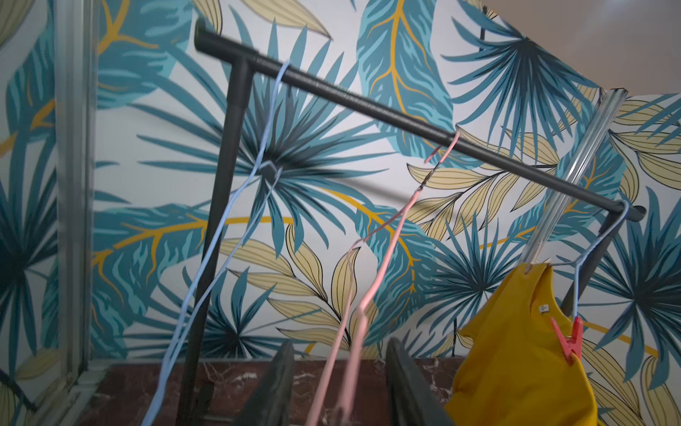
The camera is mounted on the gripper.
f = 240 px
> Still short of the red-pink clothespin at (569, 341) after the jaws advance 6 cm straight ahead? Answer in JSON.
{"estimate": true}
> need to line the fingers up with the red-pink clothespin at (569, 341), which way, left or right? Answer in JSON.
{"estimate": "right"}
